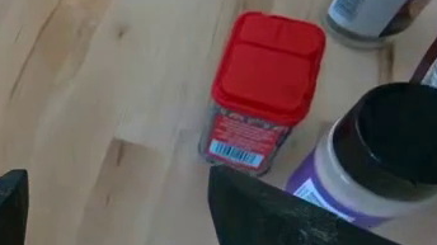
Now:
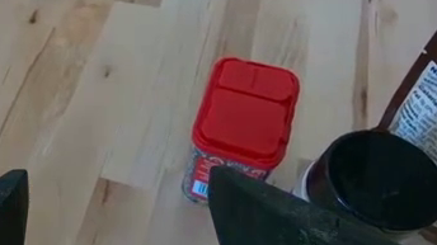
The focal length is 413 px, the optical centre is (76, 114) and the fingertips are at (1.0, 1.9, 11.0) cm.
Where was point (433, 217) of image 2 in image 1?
out of view
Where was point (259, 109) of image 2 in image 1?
[283, 64]
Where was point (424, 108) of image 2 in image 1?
out of view
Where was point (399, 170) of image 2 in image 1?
[435, 123]
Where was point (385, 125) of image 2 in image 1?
[418, 79]
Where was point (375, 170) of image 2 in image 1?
[409, 123]
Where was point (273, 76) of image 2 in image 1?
[298, 30]
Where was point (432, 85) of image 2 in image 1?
out of view
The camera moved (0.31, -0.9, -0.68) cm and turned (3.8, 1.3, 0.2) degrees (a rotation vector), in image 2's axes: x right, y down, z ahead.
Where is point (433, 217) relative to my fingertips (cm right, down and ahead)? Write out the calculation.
Match in image 1: out of view, so can't triangulate
Depth ≈ 15.5 cm
Right of the camera ≈ 13.6 cm
Down from the camera ≈ 3.9 cm
From the fingertips = (right, down, depth) − fingertips = (13.6, 3.9, 15.5) − (1.0, 1.9, 11.0) = (12.6, 2.0, 4.5) cm
Between the fingers? no
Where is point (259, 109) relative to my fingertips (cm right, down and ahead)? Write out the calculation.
Match in image 1: (283, 64)
Lens distortion: small
Without the rotation = (283, 64) rotated by (-3.8, -1.3, -0.2) degrees = (270, 91)
Disparity in y = 91 − 109 = -18 px
Pixels from centre = 91 − 114 = -23 px
Depth = (focal length × move down − pixels from centre × move ahead) / disparity = (413 × (-0.9) − (-23) × (-0.68)) / (-18) = (-371.7 − 15.64) / (-18) = -387.34 / (-18) = 21.5 cm
Right of the camera = (x − centre x) × depth / focal length = (259 − 76) × 21.5 / 413 = 9.5 cm
Down from the camera = (y − centre y) × depth / focal length = (109 − 114) × 21.5 / 413 = -0.3 cm
From the fingertips = (right, down, depth) − fingertips = (9.5, -0.3, 21.5) − (1.0, 1.9, 11.0) = (8.5, -2.2, 10.5) cm
Between the fingers? no
